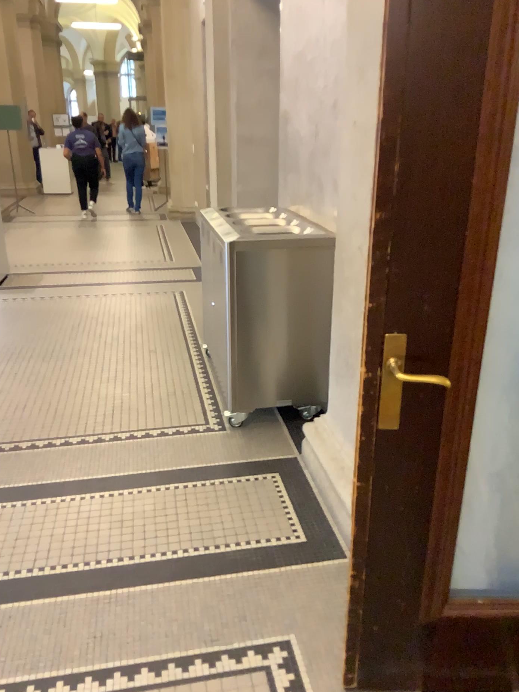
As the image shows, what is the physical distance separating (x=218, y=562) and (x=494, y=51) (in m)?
1.83

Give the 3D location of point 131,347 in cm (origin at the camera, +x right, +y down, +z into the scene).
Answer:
(-92, 1, 427)

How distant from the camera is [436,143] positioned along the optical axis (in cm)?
117

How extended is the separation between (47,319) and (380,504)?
402cm

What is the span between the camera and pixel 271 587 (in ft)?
6.77

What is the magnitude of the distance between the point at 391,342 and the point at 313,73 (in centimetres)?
235

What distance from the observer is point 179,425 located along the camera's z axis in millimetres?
3166

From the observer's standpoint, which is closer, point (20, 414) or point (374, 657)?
point (374, 657)

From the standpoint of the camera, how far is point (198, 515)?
246 cm

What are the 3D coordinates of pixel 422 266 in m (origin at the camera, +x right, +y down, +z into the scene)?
(0.34, -0.17, 1.25)

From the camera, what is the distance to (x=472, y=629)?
1.61 meters

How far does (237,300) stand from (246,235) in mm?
309

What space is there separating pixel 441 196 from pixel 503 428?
0.79 meters

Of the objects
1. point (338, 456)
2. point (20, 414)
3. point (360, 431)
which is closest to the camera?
point (360, 431)

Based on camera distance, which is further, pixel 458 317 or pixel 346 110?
pixel 346 110

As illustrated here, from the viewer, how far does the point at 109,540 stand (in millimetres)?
2294

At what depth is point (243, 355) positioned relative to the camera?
296 centimetres

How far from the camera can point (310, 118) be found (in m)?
3.22

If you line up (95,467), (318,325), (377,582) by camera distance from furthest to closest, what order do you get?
(318,325)
(95,467)
(377,582)

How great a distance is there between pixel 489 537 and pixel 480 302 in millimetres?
879

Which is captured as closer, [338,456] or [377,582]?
[377,582]

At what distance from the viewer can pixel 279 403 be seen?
3.13m

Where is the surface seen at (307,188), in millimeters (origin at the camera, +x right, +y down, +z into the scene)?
(270, -883, 3317)
